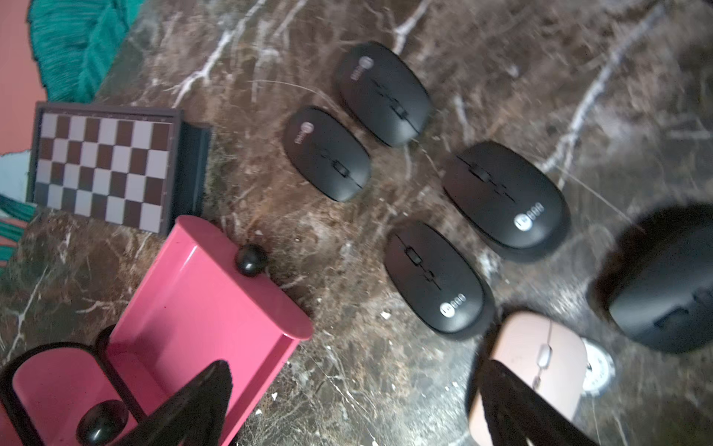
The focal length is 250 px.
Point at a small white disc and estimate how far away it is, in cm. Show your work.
Location: (596, 369)
Edges: (598, 344), (599, 394)
Size in pixels = sqrt((599 - 598)^2 + (394 - 344)^2) = 50 px
True size ≈ 3.6 cm
Distance = focal length * true size / size in pixels = 250 * 3.6 / 50 = 18.0 cm
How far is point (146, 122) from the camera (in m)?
0.27
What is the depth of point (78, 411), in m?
0.21
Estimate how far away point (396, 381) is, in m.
0.23
